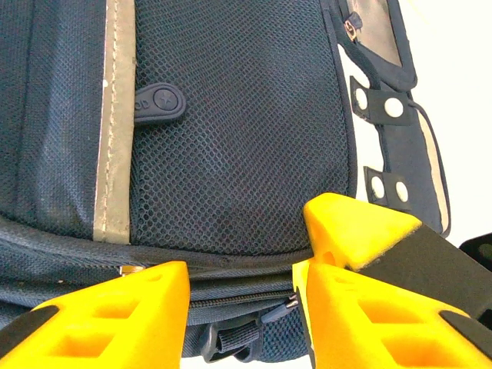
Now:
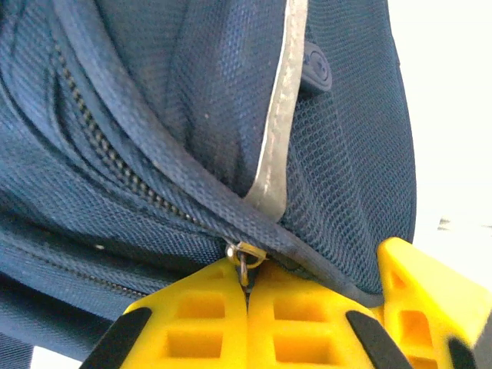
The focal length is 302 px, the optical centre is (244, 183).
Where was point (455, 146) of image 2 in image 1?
out of view
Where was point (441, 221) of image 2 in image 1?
out of view
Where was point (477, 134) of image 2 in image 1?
out of view
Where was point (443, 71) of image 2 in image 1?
out of view
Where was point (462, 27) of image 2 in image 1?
out of view
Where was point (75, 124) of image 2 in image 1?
out of view
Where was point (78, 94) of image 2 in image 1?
out of view
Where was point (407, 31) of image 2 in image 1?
out of view
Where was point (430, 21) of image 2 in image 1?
out of view
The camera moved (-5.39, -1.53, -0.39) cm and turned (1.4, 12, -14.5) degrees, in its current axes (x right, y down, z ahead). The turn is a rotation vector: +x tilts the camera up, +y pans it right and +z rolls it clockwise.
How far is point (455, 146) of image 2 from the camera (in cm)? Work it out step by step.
Match in image 1: out of view, so can't triangulate
Estimated depth ~ 54.0 cm
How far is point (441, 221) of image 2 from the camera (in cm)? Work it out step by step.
Match in image 1: out of view, so can't triangulate
Estimated depth ~ 70.0 cm
